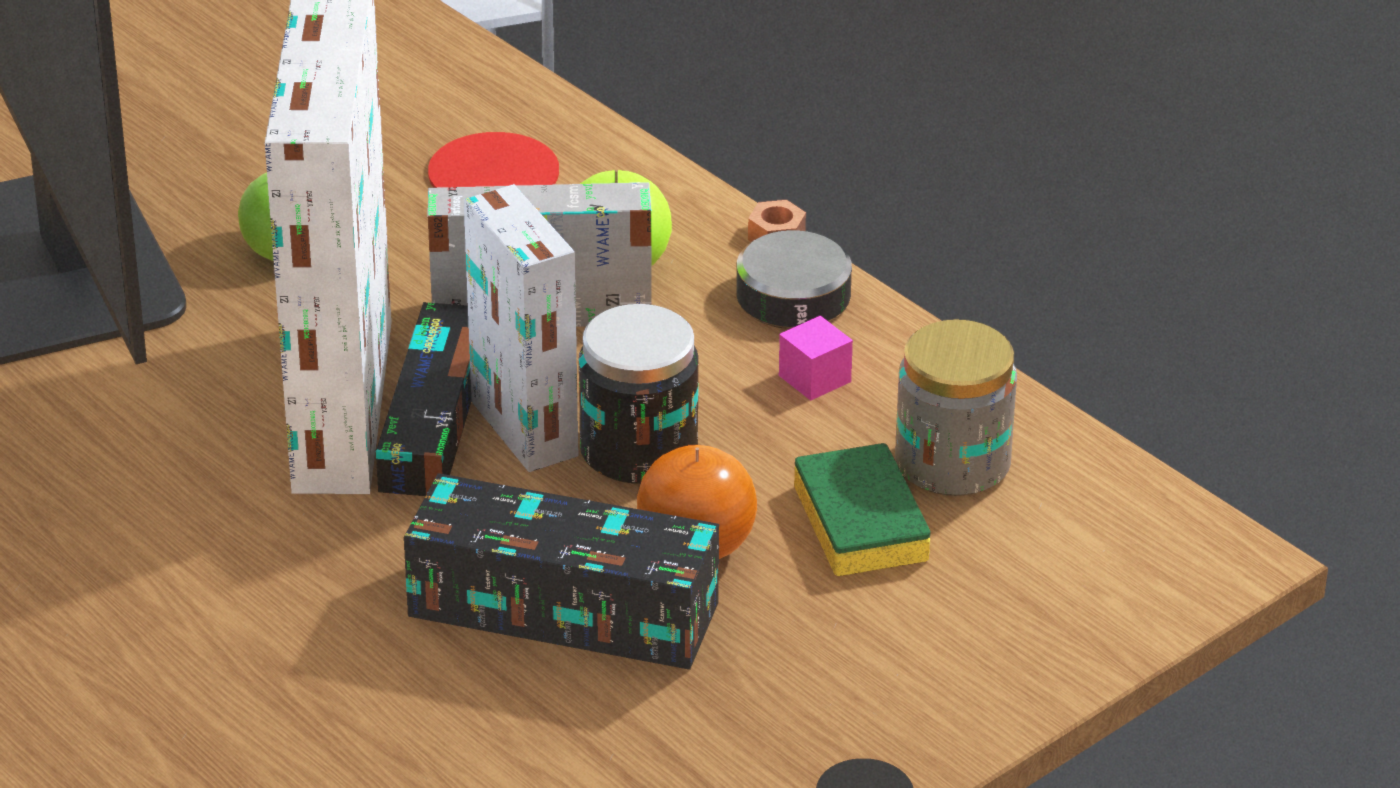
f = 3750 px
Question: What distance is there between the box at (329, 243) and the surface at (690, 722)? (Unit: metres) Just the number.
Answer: 0.40

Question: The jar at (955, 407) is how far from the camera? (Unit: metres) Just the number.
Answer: 2.55

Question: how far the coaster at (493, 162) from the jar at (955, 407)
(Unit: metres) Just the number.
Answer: 0.54

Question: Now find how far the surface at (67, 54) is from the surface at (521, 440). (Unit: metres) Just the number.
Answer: 0.41

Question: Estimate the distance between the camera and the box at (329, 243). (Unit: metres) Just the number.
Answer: 2.47

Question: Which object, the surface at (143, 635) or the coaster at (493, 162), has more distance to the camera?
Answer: coaster at (493, 162)

